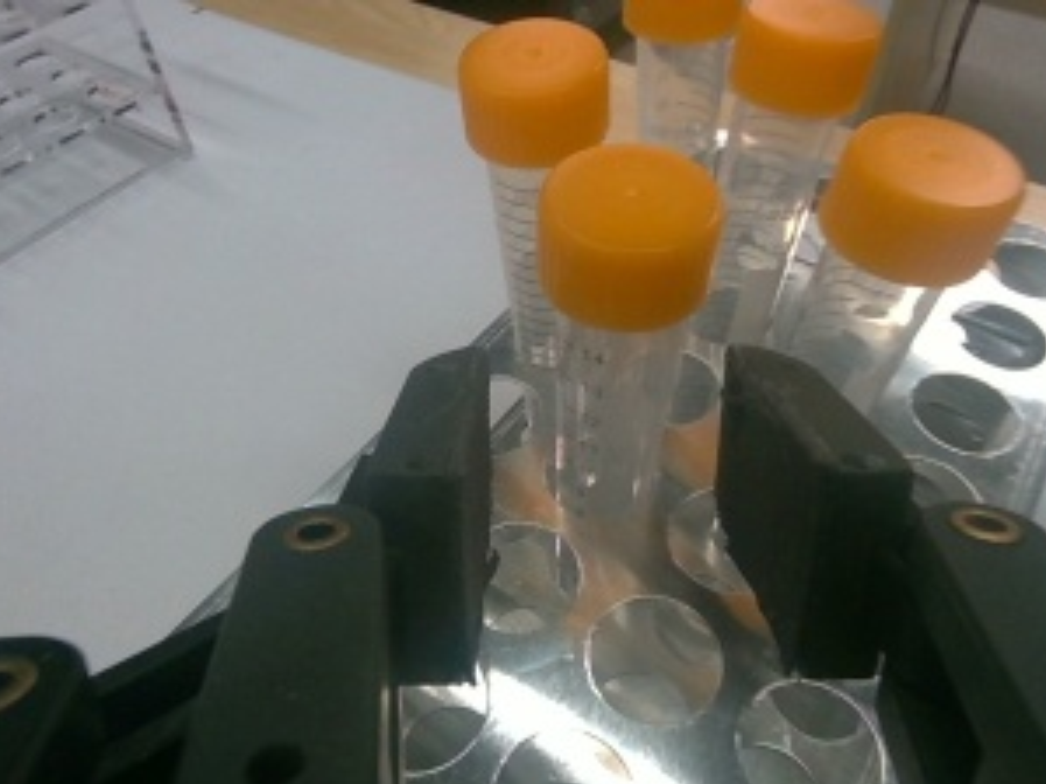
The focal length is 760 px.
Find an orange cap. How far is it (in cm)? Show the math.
Location: (631, 201)
Endpoints: (631, 145), (631, 330)
Size in the image = 330 − 145 = 185 px
True size ≈ 1.9 cm
Distance from the camera = focal length × true size / size in the image = 760 × 1.9 / 185 = 7.8 cm
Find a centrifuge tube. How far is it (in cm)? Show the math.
Location: (925, 190)
Endpoints: (824, 198), (942, 285)
Size in the image = √((942 − 824)² + (285 − 198)²) = 147 px
True size ≈ 1.8 cm
Distance from the camera = focal length × true size / size in the image = 760 × 1.8 / 147 = 9.3 cm
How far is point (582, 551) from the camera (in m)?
0.120
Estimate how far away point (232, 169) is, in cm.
31.6
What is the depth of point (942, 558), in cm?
6.8
